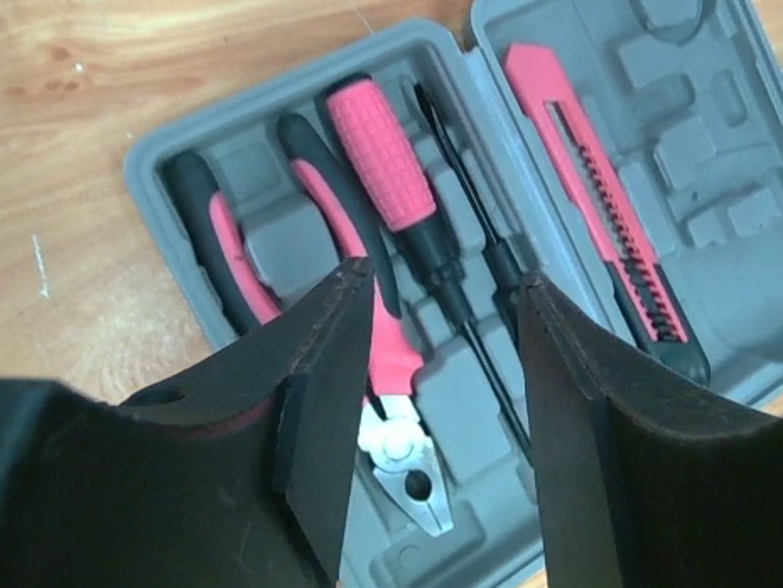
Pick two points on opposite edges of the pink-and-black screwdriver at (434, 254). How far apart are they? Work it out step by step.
Physical size ≈ 14.4 cm
Edges: (342, 80), (522, 421)
Size in the image = √((522 − 342)² + (421 − 80)²) = 386 px
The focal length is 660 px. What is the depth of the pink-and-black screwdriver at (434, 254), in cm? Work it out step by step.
Distance = focal length × physical size / size in the image = 660 × 14.4 / 386 = 24.6 cm
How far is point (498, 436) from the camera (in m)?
0.246
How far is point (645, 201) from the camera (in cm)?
26.8
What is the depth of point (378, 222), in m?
0.239
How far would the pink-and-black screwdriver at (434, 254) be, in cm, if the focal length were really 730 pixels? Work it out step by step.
Distance = focal length × physical size / size in the image = 730 × 14.4 / 386 = 27.2 cm
